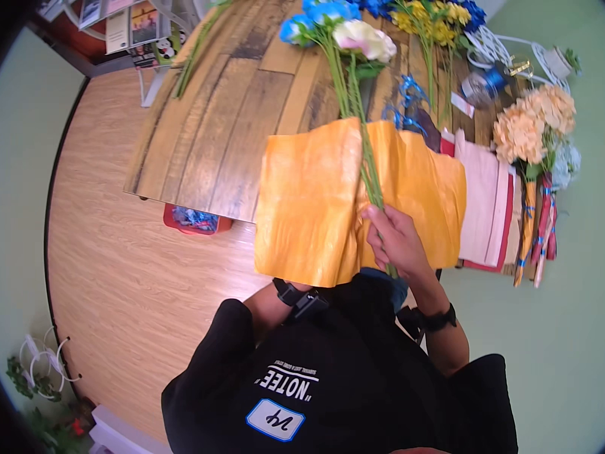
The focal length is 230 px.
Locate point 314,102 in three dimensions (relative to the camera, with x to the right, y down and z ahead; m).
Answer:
(0.020, -0.245, 0.417)

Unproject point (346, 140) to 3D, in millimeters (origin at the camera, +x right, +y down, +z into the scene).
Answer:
(66, -134, 342)

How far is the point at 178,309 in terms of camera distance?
1.123 m

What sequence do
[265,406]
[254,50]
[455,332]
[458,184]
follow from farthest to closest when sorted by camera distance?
1. [254,50]
2. [458,184]
3. [455,332]
4. [265,406]

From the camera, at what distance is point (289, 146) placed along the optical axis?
15.93 inches

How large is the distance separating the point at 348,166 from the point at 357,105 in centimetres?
12.0

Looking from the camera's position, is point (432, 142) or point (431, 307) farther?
point (432, 142)

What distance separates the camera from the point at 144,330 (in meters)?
1.086

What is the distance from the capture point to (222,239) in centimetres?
114.4

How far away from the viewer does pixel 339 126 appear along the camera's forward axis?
1.155 feet

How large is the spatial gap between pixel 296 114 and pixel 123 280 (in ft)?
4.660

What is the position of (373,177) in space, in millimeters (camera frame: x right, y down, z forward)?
(110, -78, 349)

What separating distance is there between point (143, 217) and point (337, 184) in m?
1.222

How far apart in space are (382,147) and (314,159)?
11.4 cm

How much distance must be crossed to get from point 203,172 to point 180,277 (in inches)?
37.00

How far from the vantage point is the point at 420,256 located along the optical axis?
0.306 metres

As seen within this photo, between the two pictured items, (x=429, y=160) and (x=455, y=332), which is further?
(x=429, y=160)

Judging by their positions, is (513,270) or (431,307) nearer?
(431,307)

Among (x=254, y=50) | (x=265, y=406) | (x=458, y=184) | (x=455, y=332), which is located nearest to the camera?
(x=265, y=406)

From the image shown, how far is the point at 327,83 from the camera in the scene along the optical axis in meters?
0.418

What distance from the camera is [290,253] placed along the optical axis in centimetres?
36.4

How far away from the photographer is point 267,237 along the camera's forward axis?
15.91 inches

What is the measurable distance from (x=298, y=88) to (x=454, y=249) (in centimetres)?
44.3
